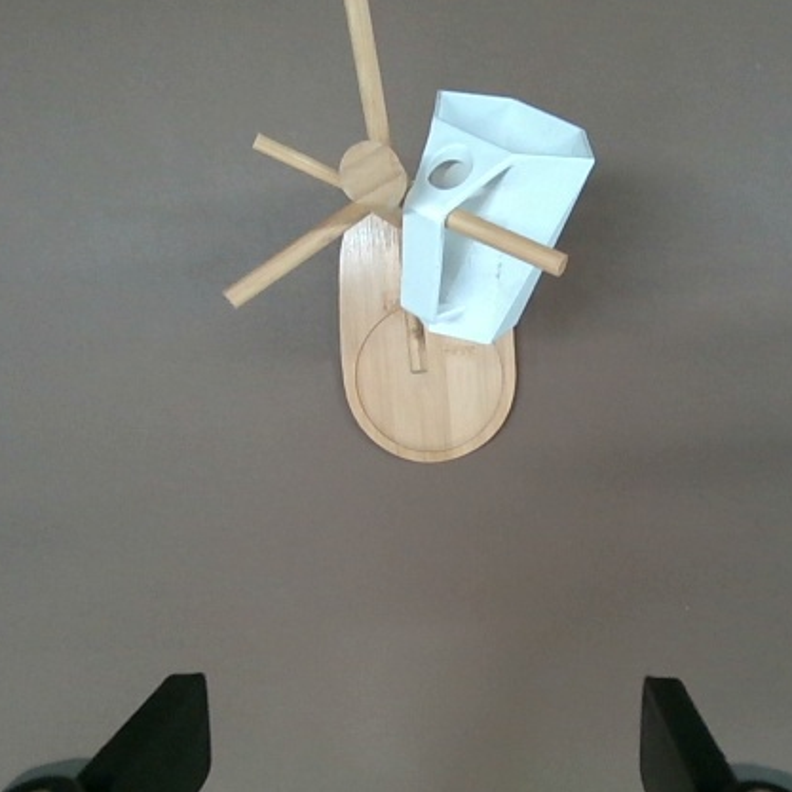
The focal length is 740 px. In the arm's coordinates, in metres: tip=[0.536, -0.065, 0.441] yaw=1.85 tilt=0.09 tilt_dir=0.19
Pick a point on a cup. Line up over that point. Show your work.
Cup: pixel (494, 217)
Spot straight below the gripper: (463, 421)
Offset right in the picture ≈ 0.022 m
Offset up in the picture ≈ 0.130 m
Picture right, in the arm's axes = (cos(yaw), sin(yaw)) = (cos(1.85), sin(1.85)) = (-0.276, 0.961)
Picture up, in the arm's axes = (-sin(yaw), cos(yaw)) = (-0.961, -0.276)
Move = offset right × picture right + offset up × picture up = 0.022 × (-0.276, 0.961) + 0.130 × (-0.961, -0.276) = (-0.131, -0.015) m
Goal = tip + move = (0.536, -0.065) + (-0.131, -0.015) = (0.405, -0.080) m
Length of the move = √((-0.131)² + (-0.015)²) = 0.132 m
Lined up to begin with (within 0.02 m)? 0.132 ≥ 0.02, so no
